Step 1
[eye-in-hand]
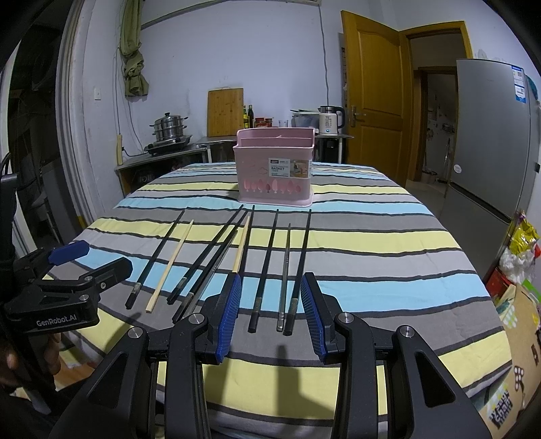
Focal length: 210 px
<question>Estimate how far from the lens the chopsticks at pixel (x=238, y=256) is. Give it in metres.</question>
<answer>about 0.26 m</answer>
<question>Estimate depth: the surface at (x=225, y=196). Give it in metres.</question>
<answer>about 0.42 m</answer>
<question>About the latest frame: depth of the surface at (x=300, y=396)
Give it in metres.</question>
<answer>about 0.11 m</answer>
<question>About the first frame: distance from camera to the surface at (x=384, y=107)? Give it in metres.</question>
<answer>about 1.44 m</answer>
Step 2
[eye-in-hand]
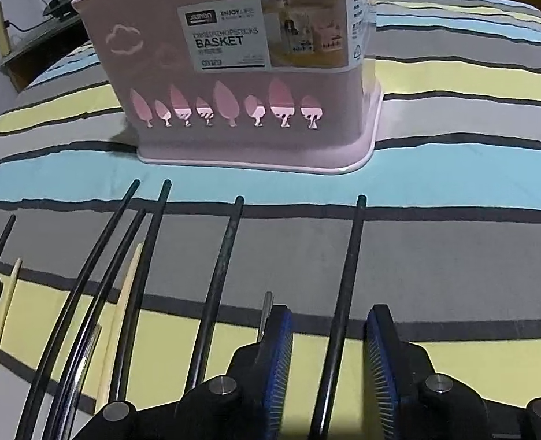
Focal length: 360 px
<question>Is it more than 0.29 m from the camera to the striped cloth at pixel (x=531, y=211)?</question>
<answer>no</answer>
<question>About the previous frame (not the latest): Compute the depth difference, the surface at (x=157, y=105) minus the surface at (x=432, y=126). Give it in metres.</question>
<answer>about -1.04 m</answer>
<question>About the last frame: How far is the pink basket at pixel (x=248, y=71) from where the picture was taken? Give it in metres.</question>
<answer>about 0.15 m</answer>
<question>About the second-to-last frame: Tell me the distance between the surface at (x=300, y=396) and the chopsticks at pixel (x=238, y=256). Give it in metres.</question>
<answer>about 0.18 m</answer>
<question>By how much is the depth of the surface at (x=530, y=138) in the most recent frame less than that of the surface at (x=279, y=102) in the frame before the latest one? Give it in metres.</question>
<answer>1.48 m</answer>
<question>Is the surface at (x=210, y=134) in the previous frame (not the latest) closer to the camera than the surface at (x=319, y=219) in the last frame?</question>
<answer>no</answer>
